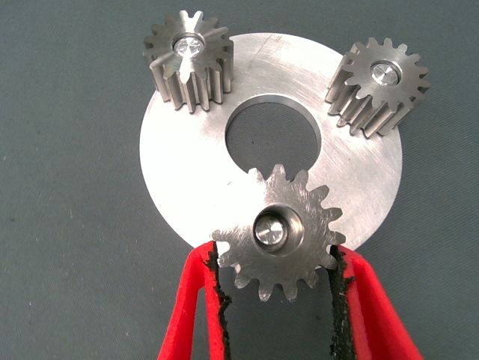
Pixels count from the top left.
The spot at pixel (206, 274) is 5.5 cm above the table.
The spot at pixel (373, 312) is 6.4 cm above the table.
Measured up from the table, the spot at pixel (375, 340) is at 6.4 cm.
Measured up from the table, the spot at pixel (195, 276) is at 5.5 cm.
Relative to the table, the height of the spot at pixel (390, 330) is 6.9 cm.
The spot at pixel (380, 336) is 6.6 cm above the table.
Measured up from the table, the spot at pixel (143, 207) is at 0.0 cm.
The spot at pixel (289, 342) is 0.0 cm above the table.
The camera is 13.9 cm above the table.
